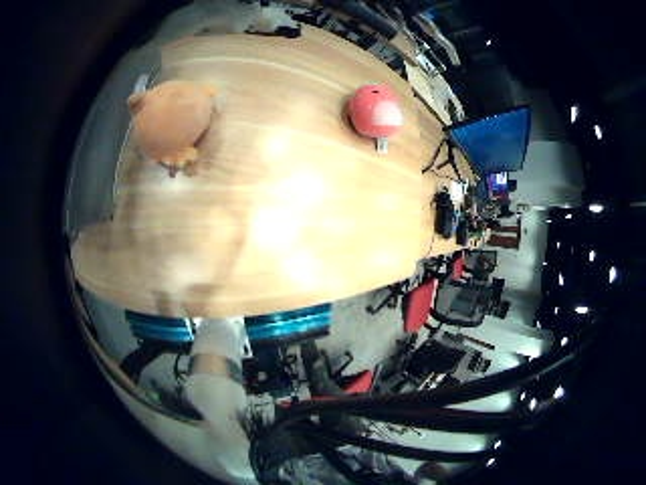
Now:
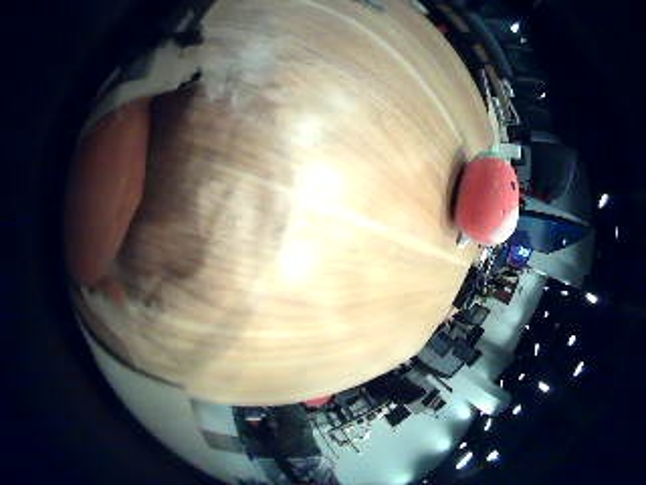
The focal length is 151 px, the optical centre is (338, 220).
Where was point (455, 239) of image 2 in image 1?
[373, 146]
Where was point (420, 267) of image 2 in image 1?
[340, 158]
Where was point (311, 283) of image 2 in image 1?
[268, 156]
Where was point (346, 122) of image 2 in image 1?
[269, 101]
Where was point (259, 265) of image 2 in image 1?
[246, 148]
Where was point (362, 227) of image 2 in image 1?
[286, 133]
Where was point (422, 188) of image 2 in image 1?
[318, 116]
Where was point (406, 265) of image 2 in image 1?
[324, 154]
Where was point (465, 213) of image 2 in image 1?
[354, 121]
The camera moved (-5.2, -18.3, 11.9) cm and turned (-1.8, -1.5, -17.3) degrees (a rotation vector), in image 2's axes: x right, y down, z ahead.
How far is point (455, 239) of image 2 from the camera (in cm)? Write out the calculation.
Same point in image 1: (373, 146)
Lens distortion: too large to triangulate
Estimated depth ≈ 20.8 cm
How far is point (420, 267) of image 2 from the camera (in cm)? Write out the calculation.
Same point in image 1: (340, 158)
Lens distortion: too large to triangulate
Estimated depth ≈ 16.8 cm
